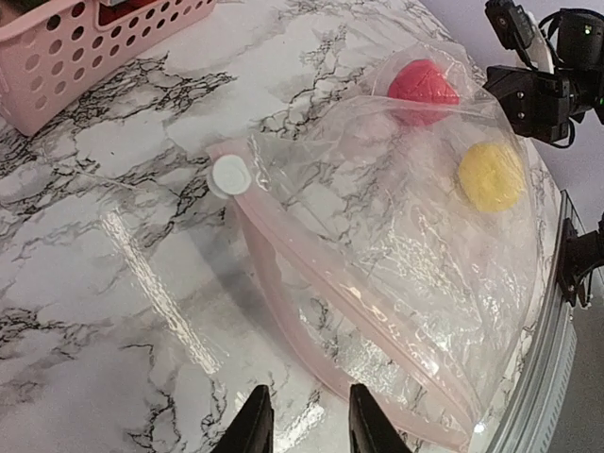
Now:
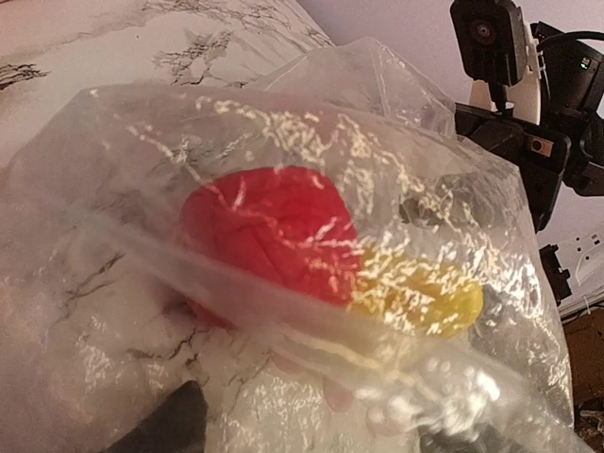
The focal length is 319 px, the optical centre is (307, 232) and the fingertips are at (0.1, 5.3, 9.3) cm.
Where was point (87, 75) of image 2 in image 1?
[263, 76]
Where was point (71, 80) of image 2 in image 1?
[254, 81]
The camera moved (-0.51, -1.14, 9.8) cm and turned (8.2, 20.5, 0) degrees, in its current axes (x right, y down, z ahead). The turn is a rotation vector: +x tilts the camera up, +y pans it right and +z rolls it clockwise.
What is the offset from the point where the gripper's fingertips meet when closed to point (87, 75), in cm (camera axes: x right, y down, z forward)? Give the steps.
Same point in image 1: (263, 76)
Lens distortion: too large to triangulate
Estimated depth ≈ 12.2 cm
Right of the camera ≈ -11.3 cm
Down from the camera ≈ -8.0 cm
From the fingertips = (right, down, depth) - fingertips = (-11.3, -8.0, 12.2) - (0.1, 5.3, 9.3) = (-11.4, -13.3, 2.9) cm
Between the fingers? no
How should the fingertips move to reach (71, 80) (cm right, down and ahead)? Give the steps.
Same point in image 1: (254, 81)
Lens distortion: too large to triangulate
Estimated depth ≈ 11.4 cm
Right of the camera ≈ -11.6 cm
Down from the camera ≈ -7.5 cm
From the fingertips = (right, down, depth) - fingertips = (-11.6, -7.5, 11.4) - (0.1, 5.3, 9.3) = (-11.7, -12.8, 2.1) cm
Between the fingers? no
